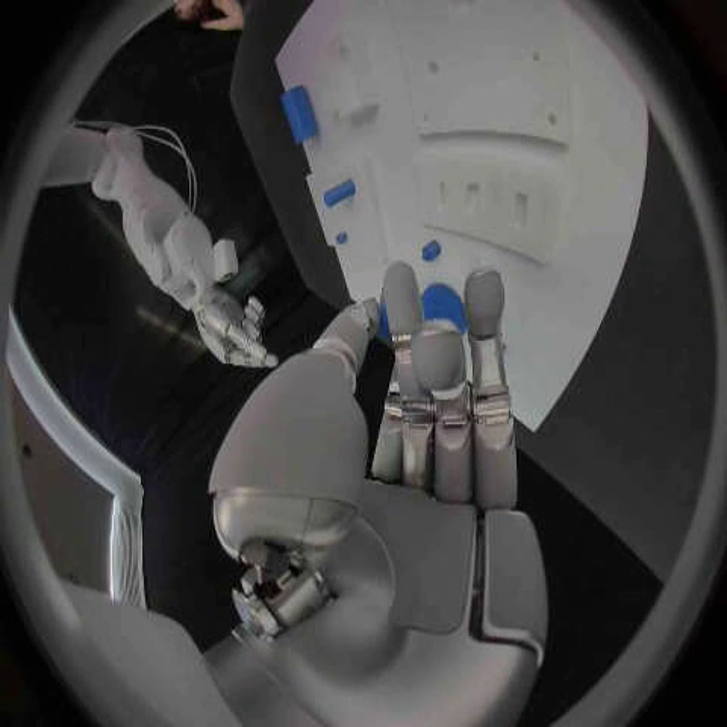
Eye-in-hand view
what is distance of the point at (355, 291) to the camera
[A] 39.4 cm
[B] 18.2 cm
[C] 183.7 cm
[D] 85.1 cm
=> A
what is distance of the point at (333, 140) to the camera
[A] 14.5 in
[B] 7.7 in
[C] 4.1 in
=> B
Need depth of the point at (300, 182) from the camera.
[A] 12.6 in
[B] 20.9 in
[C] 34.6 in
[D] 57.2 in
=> A
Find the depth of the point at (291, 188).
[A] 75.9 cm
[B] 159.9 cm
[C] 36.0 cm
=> C
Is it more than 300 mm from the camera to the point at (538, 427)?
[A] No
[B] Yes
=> A
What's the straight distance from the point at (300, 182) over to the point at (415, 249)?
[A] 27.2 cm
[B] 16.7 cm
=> A
